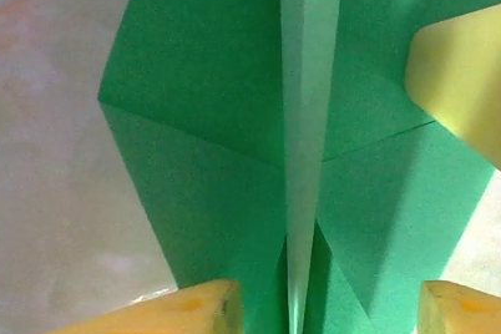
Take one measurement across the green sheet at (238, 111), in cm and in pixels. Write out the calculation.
Real span ≈ 7.1 cm
Edges: (101, 101), (439, 128)
Span in pixels = √((439 − 101)² + (128 − 101)²) = 339 px
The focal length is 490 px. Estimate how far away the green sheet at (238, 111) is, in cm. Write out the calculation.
Distance = focal length × real span / span in pixels = 490 × 7.1 / 339 = 10.3 cm
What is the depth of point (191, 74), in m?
0.094
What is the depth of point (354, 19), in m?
0.104
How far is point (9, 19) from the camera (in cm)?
8.5
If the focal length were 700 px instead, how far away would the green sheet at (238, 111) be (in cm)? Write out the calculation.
Distance = focal length × real span / span in pixels = 700 × 7.1 / 339 = 14.7 cm
